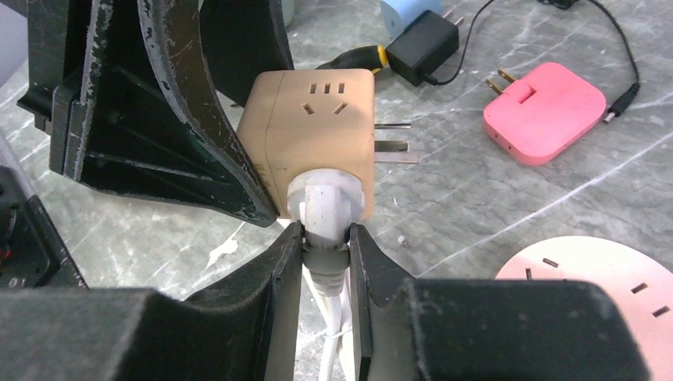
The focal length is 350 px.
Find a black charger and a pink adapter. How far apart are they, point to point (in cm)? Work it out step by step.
Black charger: at (424, 47), depth ≈ 26.6 cm
Pink adapter: at (545, 110), depth ≈ 23.0 cm
Offset in the image plane ≈ 9.3 cm
Depth offset = 26.6 − 23.0 = 3.6 cm
Distance = √(offset in the image plane² + depth offset²) = √(9.3² + 3.6²) = 10.0 cm
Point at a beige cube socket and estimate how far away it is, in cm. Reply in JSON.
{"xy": [305, 131], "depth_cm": 14.0}
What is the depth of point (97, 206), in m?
0.363
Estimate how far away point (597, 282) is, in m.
0.179
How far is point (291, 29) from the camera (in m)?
0.356
